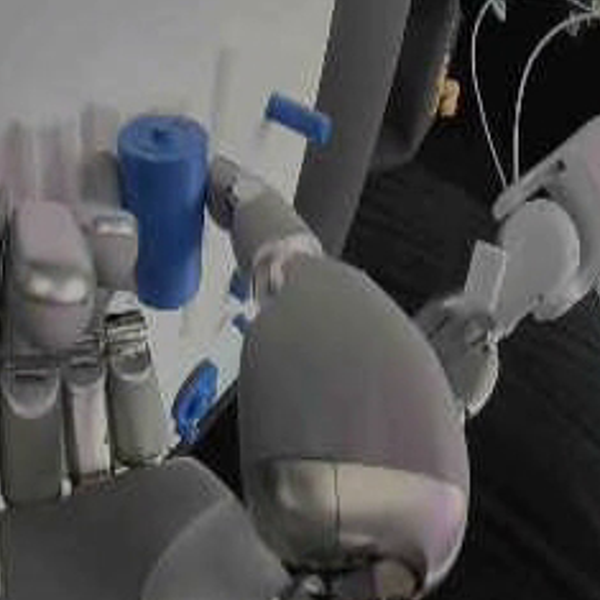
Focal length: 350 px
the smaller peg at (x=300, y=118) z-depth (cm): 20.9
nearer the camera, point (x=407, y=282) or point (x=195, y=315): point (x=195, y=315)
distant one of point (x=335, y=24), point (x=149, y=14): point (x=335, y=24)
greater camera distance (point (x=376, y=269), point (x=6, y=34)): point (x=376, y=269)
